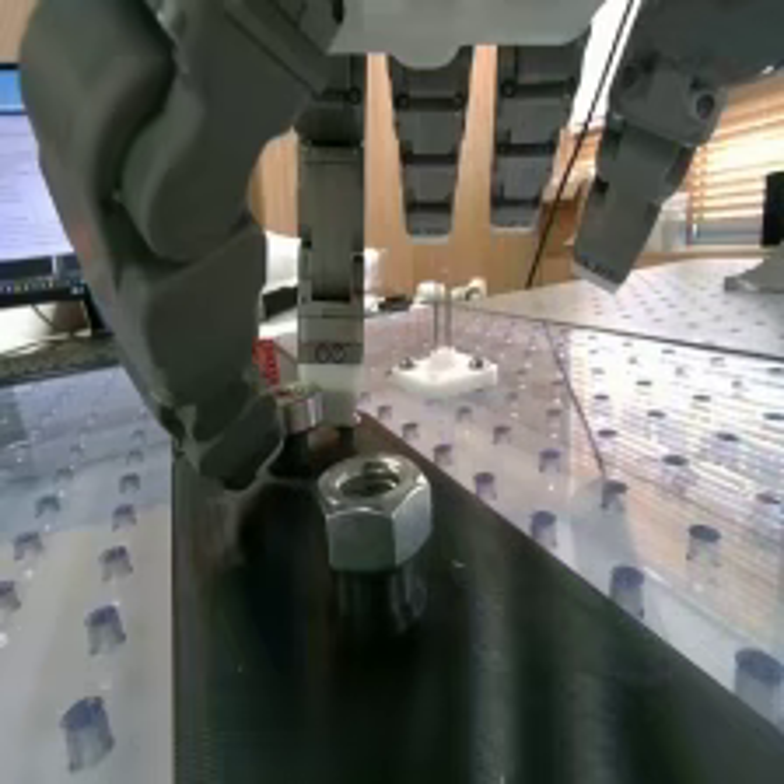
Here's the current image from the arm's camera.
Edge to edge, the large hex nut near (x=376, y=509) spans 1.7 cm.
The z-distance from the camera to the large hex nut near (x=376, y=509) is 7.6 cm.
